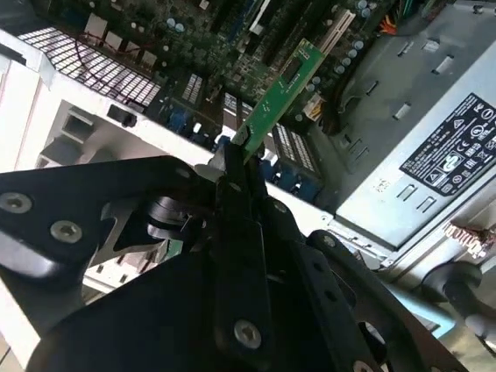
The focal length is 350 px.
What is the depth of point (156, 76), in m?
0.339
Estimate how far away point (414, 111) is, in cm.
23.8
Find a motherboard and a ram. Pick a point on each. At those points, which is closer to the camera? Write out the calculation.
Motherboard: at (224, 10), depth ≈ 33.1 cm
Ram: at (282, 91), depth ≈ 15.7 cm
Depths: 15.7 < 33.1
Answer: ram
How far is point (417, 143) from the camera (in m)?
0.237
